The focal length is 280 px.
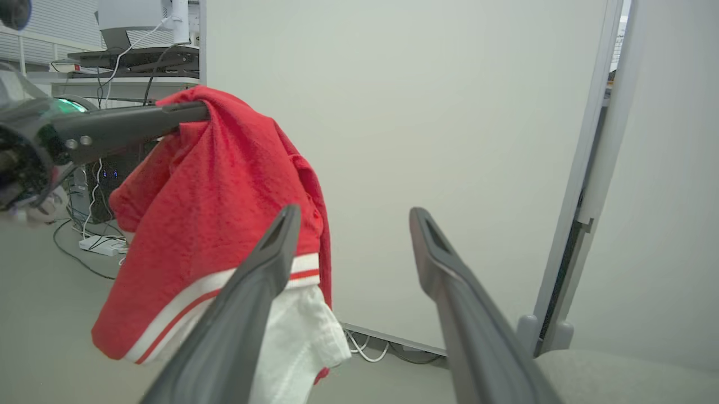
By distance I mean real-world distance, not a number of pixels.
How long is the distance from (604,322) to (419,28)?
810 millimetres

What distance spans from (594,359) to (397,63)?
66.5 cm

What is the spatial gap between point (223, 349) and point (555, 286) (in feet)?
2.595

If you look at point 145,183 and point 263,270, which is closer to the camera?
point 263,270

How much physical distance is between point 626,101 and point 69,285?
1.785 meters

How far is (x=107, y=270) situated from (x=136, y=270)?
1.359 meters

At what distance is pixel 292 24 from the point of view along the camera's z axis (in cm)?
69.0

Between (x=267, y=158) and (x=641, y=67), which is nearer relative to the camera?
(x=267, y=158)

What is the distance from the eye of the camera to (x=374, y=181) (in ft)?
2.343

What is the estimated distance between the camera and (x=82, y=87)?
1134 mm

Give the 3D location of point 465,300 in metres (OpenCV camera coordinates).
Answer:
(0.027, 0.025, 0.067)

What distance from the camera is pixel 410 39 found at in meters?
0.616

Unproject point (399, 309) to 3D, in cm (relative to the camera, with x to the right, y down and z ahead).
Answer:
(12.3, 30.6, 77.0)

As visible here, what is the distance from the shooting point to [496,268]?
0.670 metres

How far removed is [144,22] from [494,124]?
4.361ft

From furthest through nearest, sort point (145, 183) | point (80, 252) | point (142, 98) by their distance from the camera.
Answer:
1. point (80, 252)
2. point (142, 98)
3. point (145, 183)

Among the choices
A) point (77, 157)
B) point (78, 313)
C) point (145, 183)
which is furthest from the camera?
point (78, 313)

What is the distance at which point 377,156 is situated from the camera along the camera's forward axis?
69.8 centimetres

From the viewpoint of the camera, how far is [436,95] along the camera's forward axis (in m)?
0.626

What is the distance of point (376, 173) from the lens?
2.322 feet

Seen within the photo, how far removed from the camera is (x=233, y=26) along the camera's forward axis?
0.739 meters

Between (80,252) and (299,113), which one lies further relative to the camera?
(80,252)

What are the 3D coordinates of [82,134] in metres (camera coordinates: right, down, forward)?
(-0.132, -0.032, 0.128)
